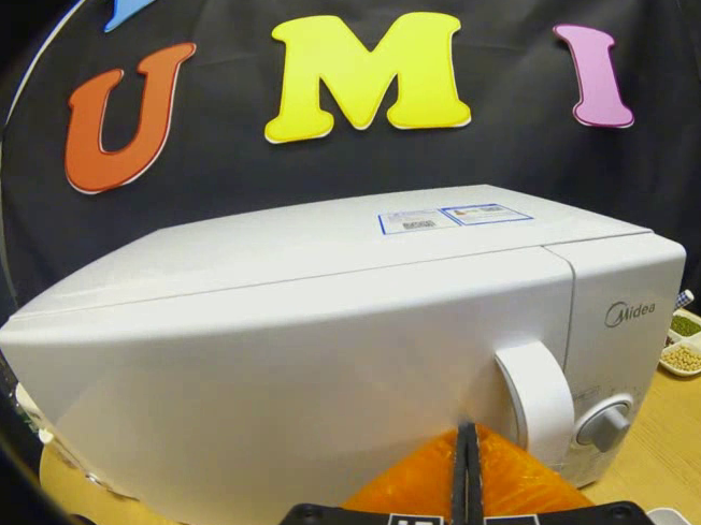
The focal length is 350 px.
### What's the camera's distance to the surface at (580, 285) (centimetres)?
10.4 cm

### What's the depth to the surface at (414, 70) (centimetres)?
50.8 cm

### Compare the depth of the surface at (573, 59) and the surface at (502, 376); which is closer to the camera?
the surface at (502, 376)

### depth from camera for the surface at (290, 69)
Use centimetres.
49.9 cm

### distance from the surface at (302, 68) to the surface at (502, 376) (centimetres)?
59.2 cm

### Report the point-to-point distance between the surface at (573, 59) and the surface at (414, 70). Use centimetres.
33.5 cm

